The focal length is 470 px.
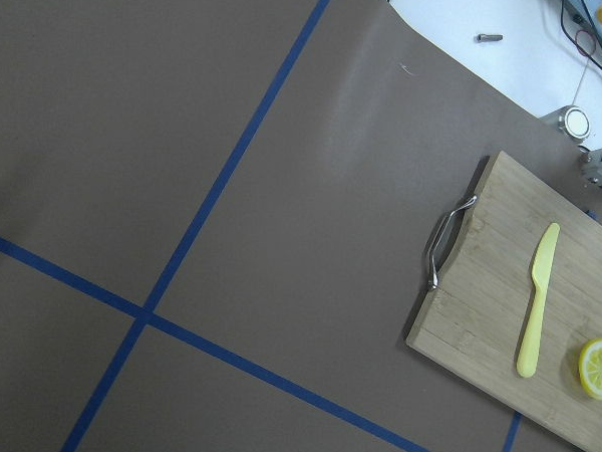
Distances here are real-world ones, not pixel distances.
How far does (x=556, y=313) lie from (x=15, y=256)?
538mm

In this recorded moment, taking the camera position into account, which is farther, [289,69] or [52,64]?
[289,69]

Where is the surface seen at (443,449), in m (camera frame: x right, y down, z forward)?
(0.146, 0.227, 0.474)

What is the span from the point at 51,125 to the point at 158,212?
11.4 centimetres

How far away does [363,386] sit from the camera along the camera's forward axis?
1.494ft

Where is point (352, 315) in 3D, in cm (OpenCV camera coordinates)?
(5.1, 8.9, 46.0)

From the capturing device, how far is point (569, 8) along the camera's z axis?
29.24 inches

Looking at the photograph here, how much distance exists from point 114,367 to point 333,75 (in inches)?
13.62

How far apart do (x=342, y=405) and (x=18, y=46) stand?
17.02 inches

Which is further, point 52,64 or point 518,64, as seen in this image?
point 518,64

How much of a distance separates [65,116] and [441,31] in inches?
19.81

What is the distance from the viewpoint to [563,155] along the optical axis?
0.564m

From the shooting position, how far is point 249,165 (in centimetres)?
44.6

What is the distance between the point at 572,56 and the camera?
73.3 cm

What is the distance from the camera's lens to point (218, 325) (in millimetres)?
420

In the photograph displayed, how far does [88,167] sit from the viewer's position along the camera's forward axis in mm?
402

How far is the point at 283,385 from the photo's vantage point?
1.417 feet

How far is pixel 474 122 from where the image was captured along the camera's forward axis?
1.740 ft

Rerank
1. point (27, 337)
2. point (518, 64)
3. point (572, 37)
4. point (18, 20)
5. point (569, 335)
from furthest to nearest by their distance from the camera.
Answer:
point (572, 37) > point (518, 64) > point (569, 335) > point (18, 20) > point (27, 337)

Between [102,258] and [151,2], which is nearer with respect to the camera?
[102,258]

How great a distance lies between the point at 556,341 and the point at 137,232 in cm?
45.2

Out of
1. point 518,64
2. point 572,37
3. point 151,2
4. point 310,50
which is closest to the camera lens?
point 151,2

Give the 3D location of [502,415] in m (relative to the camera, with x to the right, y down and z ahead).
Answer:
(0.216, 0.203, 0.499)
